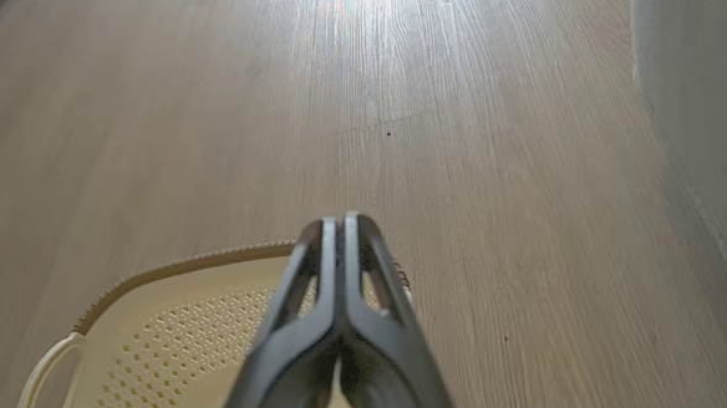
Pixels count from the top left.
<question>please estimate depth for pixel column 145, row 243
In millimetres, please.</question>
<answer>813 millimeters, roughly.</answer>
<question>Checking: how far is pixel column 164, row 52 from pixel column 197, row 207 in millimetres?</question>
<answer>They're about 464 millimeters apart.</answer>
<question>which one is more distant pixel column 197, row 207 or pixel column 553, row 279</question>
<answer>It would be pixel column 197, row 207.</answer>
